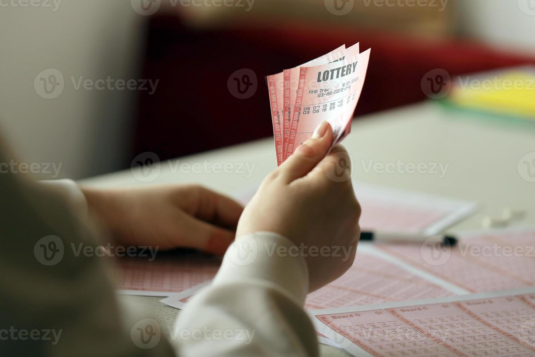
**Question:** Quick check: width of the black pen?
**Answer:** 0.012 m

**Question:** From where this photo was taken, how far away is the black pen?
A) 1.108 m B) 0.340 m C) 0.188 m D) 0.613 m
**Answer:** A) 1.108 m

